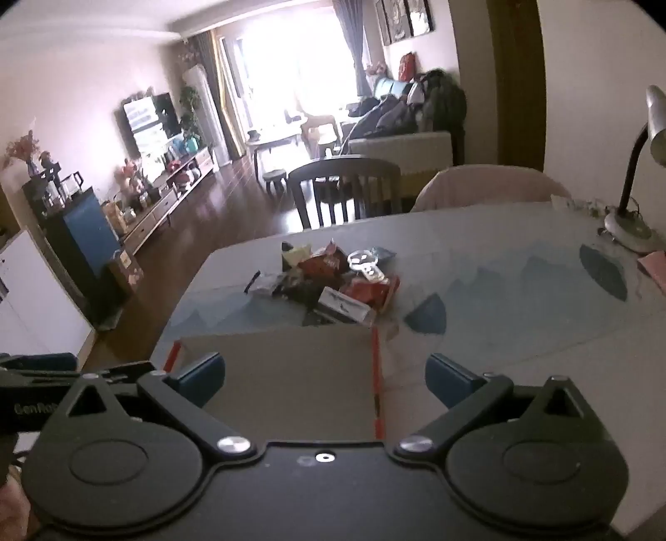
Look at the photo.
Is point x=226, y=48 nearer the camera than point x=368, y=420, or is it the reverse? Point x=368, y=420.
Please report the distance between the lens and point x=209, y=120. Approx. 3.700 metres.
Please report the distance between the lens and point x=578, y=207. Approx. 0.599 metres.
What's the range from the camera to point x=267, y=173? Approx. 2.935 metres.
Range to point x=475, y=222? Approx. 0.638 metres.
